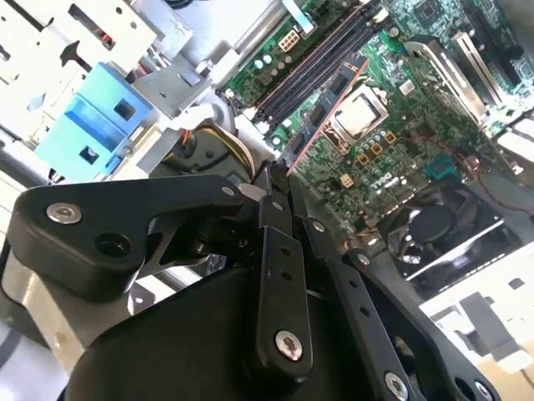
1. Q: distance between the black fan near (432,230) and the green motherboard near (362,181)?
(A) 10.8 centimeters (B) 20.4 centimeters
A
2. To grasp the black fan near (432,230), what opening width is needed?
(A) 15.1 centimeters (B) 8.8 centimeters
B
